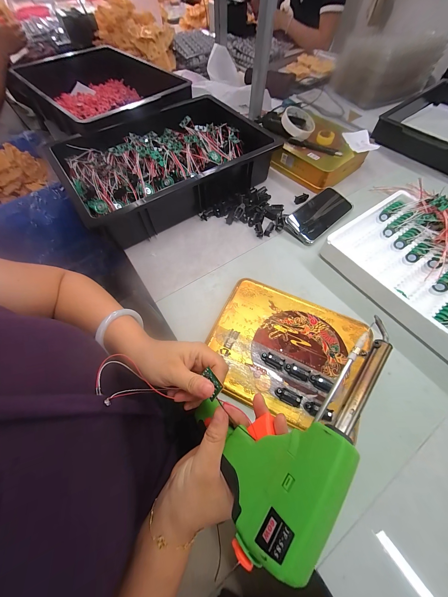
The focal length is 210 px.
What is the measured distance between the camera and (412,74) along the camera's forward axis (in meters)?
0.67

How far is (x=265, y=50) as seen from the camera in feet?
1.78

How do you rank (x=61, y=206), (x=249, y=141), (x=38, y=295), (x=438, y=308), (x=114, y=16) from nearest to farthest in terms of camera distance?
(x=38, y=295) < (x=438, y=308) < (x=249, y=141) < (x=61, y=206) < (x=114, y=16)

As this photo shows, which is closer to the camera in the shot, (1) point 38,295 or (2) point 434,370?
(1) point 38,295

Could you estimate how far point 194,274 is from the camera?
1.366 feet

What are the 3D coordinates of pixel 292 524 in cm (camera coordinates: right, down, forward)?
(3.9, 12.8, 12.0)

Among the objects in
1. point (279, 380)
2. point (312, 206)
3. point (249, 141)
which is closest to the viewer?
point (279, 380)

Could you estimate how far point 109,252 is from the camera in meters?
0.97

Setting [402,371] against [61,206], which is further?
[61,206]

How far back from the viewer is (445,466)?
0.906 feet

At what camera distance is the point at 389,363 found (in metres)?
0.34

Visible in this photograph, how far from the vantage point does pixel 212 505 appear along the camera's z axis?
0.17 metres

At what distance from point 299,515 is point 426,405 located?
1.043 ft

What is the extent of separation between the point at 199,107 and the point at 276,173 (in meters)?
0.28

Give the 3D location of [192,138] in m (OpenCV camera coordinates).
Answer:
(-0.074, -0.375, 0.496)

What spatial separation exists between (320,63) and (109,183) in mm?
1017

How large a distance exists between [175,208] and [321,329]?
346 millimetres

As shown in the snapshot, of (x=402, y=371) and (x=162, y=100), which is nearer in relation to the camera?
(x=402, y=371)

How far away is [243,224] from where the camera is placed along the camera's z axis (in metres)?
0.48

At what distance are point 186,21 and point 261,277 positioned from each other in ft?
5.09

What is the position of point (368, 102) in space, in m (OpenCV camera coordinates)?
(0.478, -0.647, 0.701)

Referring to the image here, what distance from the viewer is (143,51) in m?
0.81

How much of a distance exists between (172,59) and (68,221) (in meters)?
0.77
